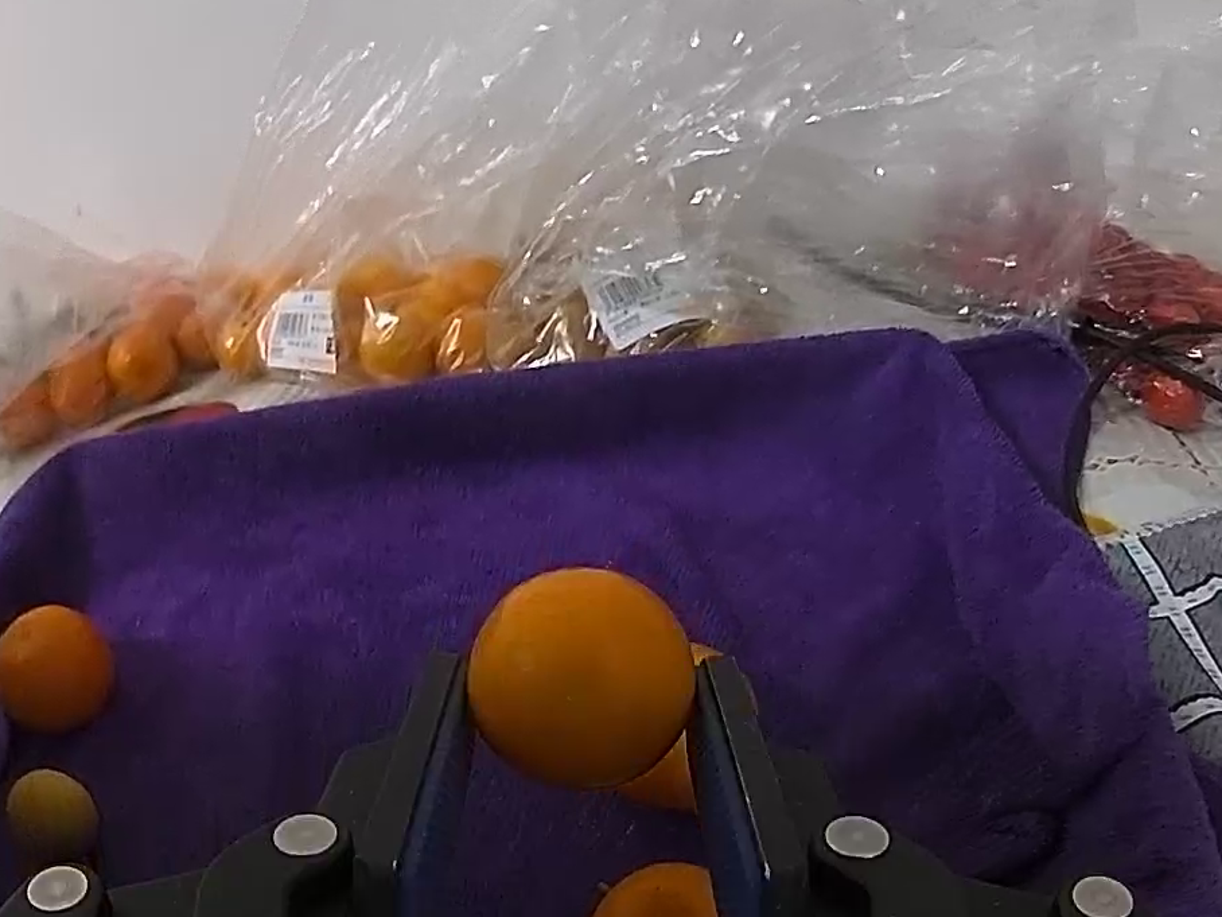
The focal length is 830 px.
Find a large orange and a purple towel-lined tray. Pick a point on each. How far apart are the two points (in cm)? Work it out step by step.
Large orange: at (583, 660), depth: about 10.1 cm
Purple towel-lined tray: at (837, 508), depth: about 22.7 cm
Gap across the image: about 7.3 cm
Depth gap = 22.7 - 10.1 = 12.6 cm
Straight-line distance = sqrt(gap across the image^2 + depth gap^2) = sqrt(7.3^2 + 12.6^2) = 14.6 cm
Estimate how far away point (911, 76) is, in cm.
22.2
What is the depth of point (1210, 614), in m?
0.170
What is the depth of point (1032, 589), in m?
0.156
